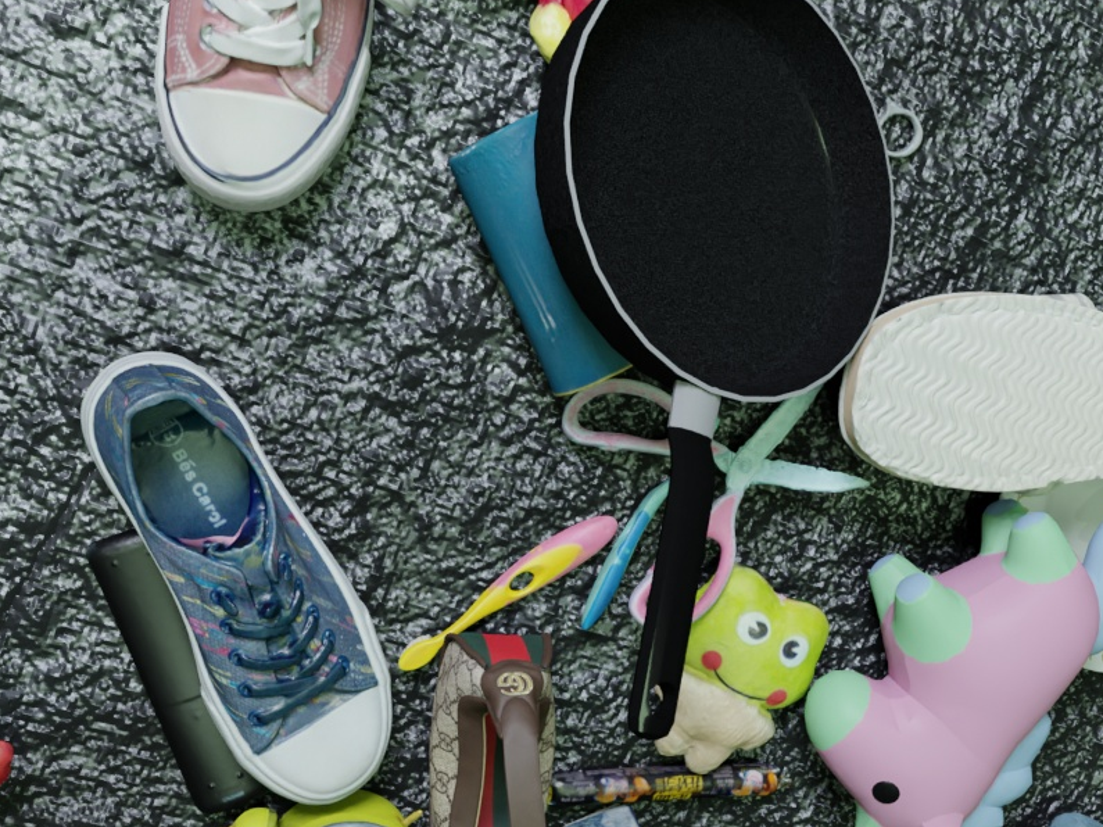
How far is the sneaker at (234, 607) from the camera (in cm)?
59.0
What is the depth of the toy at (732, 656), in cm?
70.8
